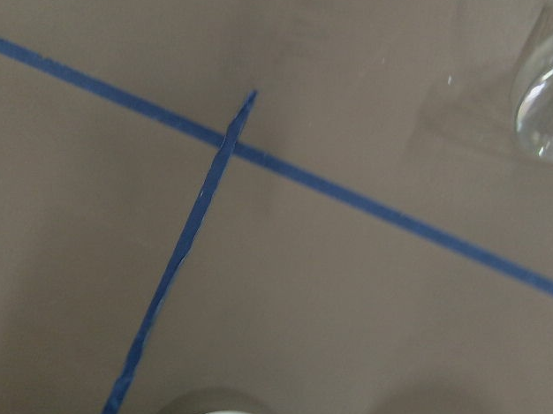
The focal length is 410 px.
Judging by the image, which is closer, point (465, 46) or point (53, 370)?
point (53, 370)

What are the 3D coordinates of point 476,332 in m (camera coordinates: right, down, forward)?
(0.139, 0.087, 0.283)

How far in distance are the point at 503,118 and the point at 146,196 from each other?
25.3cm

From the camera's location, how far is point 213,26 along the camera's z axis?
0.905 ft

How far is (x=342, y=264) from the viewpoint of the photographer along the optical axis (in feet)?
0.911

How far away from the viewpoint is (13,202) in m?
0.265

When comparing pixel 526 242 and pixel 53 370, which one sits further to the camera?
pixel 526 242

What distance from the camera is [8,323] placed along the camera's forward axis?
263 millimetres

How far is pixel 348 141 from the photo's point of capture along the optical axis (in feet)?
0.919

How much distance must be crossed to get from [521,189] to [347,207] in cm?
12.5

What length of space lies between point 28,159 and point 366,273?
9.22 inches

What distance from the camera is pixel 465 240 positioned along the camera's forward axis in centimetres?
28.4

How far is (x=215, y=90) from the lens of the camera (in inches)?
10.81

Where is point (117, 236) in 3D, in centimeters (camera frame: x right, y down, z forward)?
(-10.3, 1.9, 26.9)

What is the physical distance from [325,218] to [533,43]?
195 millimetres

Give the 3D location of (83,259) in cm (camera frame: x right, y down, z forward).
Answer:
(-12.5, 3.4, 26.7)

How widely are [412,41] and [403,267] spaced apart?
15.6 cm

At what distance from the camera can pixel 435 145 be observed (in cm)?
28.5

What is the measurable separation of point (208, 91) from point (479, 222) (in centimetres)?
20.7

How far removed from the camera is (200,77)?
274mm
